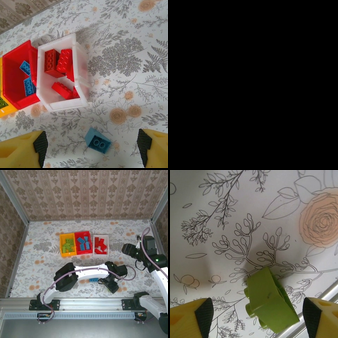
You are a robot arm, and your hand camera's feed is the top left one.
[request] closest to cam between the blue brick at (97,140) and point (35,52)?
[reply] the blue brick at (97,140)
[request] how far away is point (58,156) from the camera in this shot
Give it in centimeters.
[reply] 36.5 cm
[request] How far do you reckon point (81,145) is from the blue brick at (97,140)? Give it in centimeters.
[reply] 6.6 cm
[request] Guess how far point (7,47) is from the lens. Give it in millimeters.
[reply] 599 mm
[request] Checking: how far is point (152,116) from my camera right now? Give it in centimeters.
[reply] 28.8 cm
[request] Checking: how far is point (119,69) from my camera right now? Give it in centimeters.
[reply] 34.8 cm
